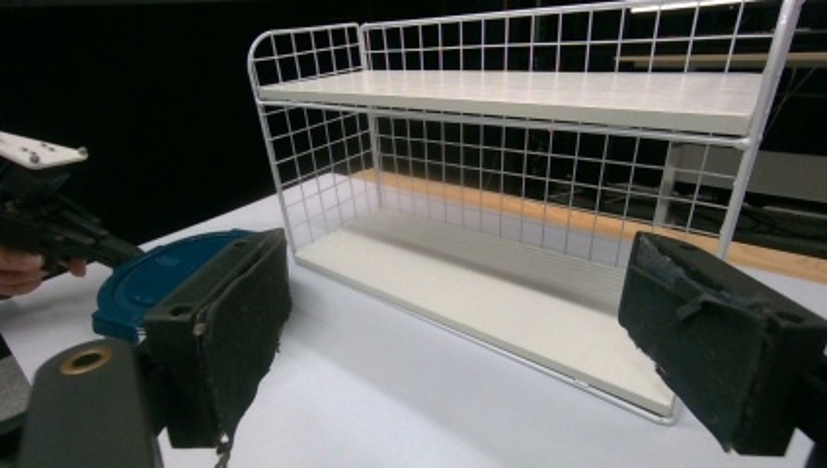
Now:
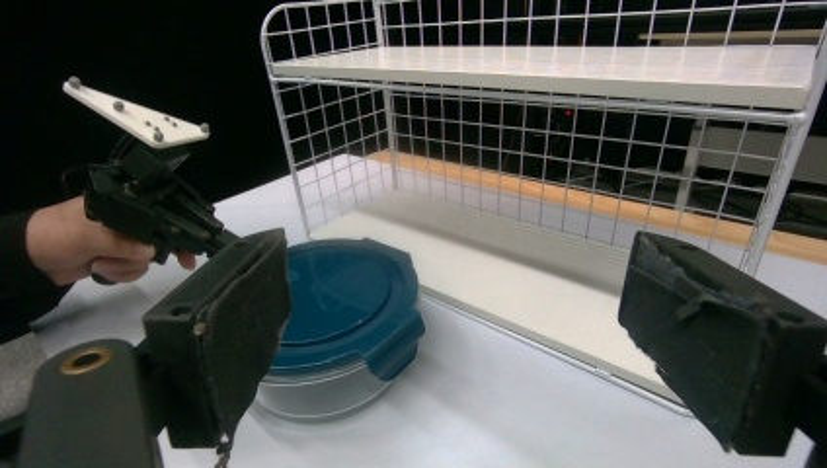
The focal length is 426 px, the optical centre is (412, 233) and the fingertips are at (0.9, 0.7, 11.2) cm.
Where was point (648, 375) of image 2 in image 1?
[628, 384]
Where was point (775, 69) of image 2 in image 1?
[725, 96]
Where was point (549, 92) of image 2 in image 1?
[525, 118]
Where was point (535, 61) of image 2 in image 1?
[512, 87]
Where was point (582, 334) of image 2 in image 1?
[562, 347]
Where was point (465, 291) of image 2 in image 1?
[447, 307]
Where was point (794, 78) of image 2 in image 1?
[741, 106]
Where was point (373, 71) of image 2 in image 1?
[357, 96]
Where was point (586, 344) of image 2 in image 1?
[565, 356]
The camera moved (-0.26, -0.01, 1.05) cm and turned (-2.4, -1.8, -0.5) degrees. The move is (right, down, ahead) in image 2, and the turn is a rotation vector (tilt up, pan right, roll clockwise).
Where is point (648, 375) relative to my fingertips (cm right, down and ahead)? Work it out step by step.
In image 1: (628, 384)
Lens distortion: small
With the camera's turn undone = (628, 384) rotated by (2.4, 1.8, 0.5) degrees = (641, 368)
Disparity in x = 641 - 648 = -7 px, too small to triangulate
Depth by eye ≈ 27.8 cm
Right of the camera ≈ 15.6 cm
Down from the camera ≈ 9.4 cm
From the fingertips = (right, down, depth) - fingertips = (15.6, 9.4, 27.8) - (0.9, 0.7, 11.2) = (14.7, 8.7, 16.6) cm
Between the fingers? no
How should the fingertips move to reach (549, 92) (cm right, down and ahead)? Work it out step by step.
In image 1: (525, 118)
Lens distortion: small
With the camera's turn undone = (525, 118) rotated by (2.4, 1.8, 0.5) degrees = (542, 99)
Disparity in x = 542 - 549 = -7 px, too small to triangulate
Depth by eye ≈ 23.9 cm
Right of the camera = (x - centre x) · depth / focal length = (549 - 412) · 23.9 / 426 = 7.7 cm
Down from the camera = (y - centre y) · depth / focal length = (92 - 233) · 23.9 / 426 = -7.9 cm
From the fingertips = (right, down, depth) - fingertips = (7.7, -7.9, 23.9) - (0.9, 0.7, 11.2) = (6.8, -8.6, 12.7) cm
Between the fingers? no
